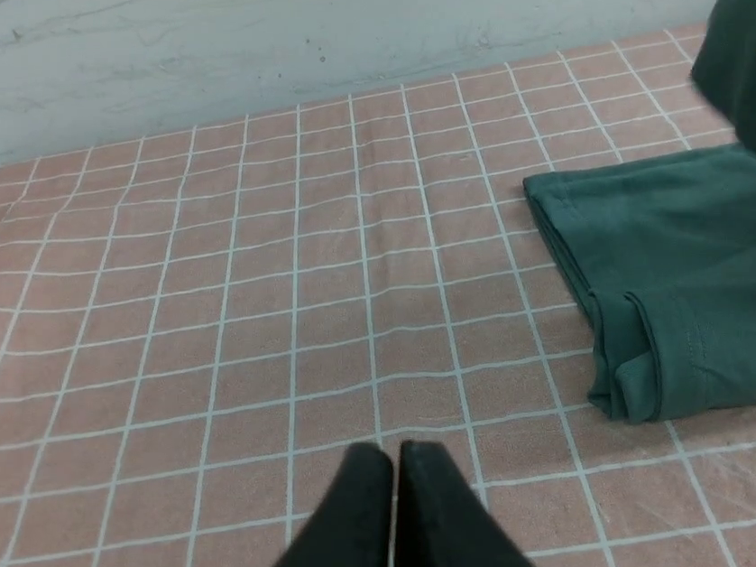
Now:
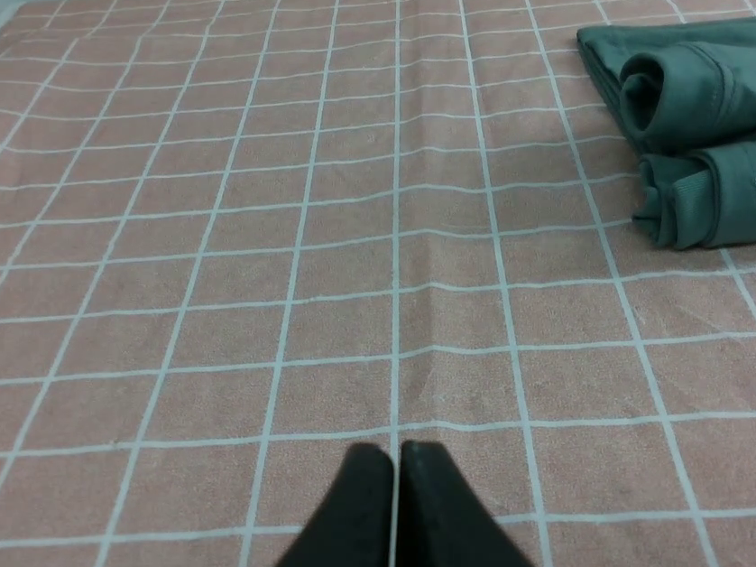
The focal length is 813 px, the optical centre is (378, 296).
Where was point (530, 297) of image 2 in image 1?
[506, 496]
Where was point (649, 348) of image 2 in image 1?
[614, 549]
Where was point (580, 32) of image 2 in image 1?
[526, 180]
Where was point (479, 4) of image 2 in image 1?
[430, 146]
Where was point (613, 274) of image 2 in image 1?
[577, 465]
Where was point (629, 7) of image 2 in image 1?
[569, 142]
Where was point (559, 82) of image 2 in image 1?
[511, 240]
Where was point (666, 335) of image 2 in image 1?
[628, 534]
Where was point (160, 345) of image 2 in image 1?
out of view
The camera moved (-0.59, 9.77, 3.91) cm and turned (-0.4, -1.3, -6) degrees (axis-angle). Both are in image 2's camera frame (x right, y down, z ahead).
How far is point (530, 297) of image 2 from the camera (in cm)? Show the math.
Match in image 1: (506, 496)
Lens distortion: small
Without the rotation = (506, 496) rotated by (0.4, 1.3, 6) degrees = (503, 504)
Shift in y = 504 - 297 = 207 px
Pixels from centre = 504 - 296 = 208 px
Depth = (focal length * move down - pixels from centre * move ahead) / shift = (813 * 9.77 - 208 * 3.91) / 207 = (7943.01 - 813.28) / 207 = 7129.73 / 207 = 34.4 cm
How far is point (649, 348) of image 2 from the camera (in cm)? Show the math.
Match in image 1: (614, 549)
Lens distortion: small
Without the rotation = (614, 549) rotated by (0.4, 1.3, 6) degrees = (606, 569)
Shift in y = 569 - 348 = 221 px
Pixels from centre = 569 - 296 = 273 px
Depth = (focal length * move down - pixels from centre * move ahead) / shift = (813 * 9.77 - 273 * 3.91) / 221 = (7943.01 - 1067.43) / 221 = 6875.58 / 221 = 31.1 cm
